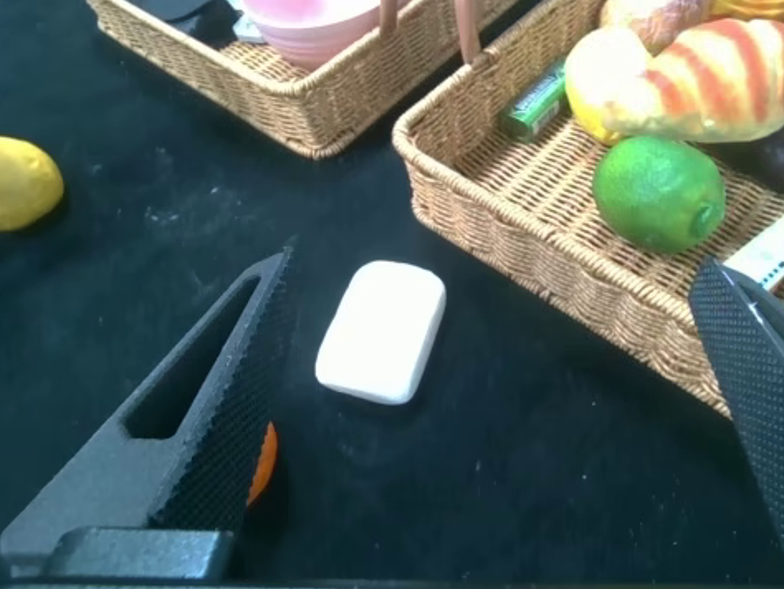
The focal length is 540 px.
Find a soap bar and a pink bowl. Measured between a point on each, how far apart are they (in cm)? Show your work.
Soap bar: at (377, 343), depth ≈ 31.4 cm
Pink bowl: at (311, 25), depth ≈ 40.9 cm
Offset across the image ≈ 24.4 cm
Depth offset = 40.9 - 31.4 = 9.5 cm
Distance = √(offset across the image² + depth offset²) = √(24.4² + 9.5²) = 26.2 cm
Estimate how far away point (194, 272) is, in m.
0.385
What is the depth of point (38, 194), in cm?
41.6
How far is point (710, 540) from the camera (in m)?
0.260
